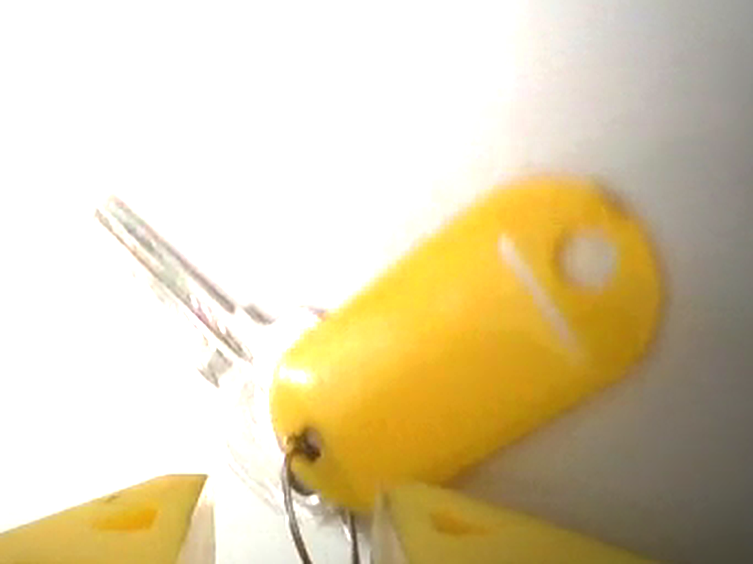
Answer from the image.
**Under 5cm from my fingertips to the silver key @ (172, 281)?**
Yes

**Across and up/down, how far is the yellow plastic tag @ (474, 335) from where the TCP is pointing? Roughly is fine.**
2cm right, 2cm up

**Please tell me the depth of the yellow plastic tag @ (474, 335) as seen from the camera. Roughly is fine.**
9cm

